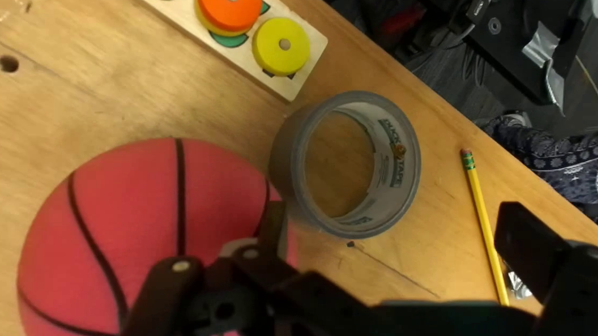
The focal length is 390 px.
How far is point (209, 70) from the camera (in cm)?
25.2
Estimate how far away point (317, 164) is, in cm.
28.0
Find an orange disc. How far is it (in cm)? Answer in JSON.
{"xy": [218, 4], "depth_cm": 22.2}
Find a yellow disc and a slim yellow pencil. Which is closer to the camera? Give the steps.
Yellow disc: at (270, 52), depth ≈ 24.4 cm
Slim yellow pencil: at (482, 217), depth ≈ 33.2 cm
Comparison: 24.4 < 33.2
Closer to the camera: yellow disc
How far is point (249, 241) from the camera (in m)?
0.12
